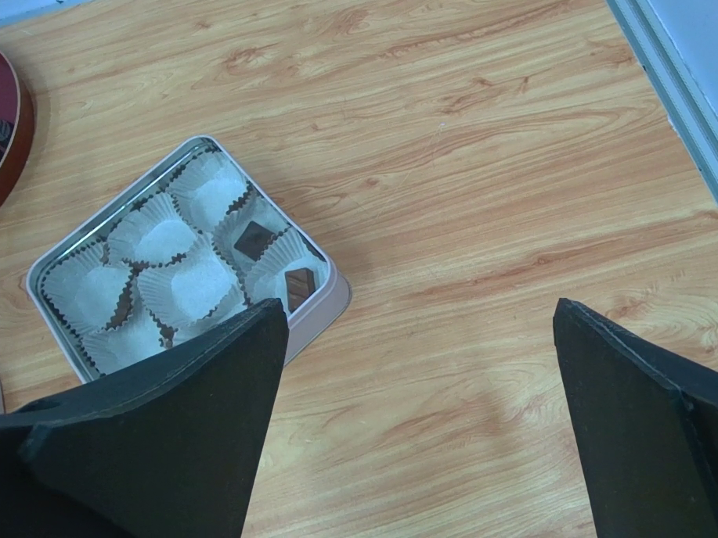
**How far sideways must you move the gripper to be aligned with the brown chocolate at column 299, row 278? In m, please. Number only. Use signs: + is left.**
0.096

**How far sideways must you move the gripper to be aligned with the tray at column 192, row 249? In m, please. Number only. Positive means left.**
0.181

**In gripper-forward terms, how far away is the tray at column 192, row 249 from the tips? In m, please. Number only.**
0.176

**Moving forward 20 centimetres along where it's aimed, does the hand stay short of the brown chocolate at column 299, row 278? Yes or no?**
no

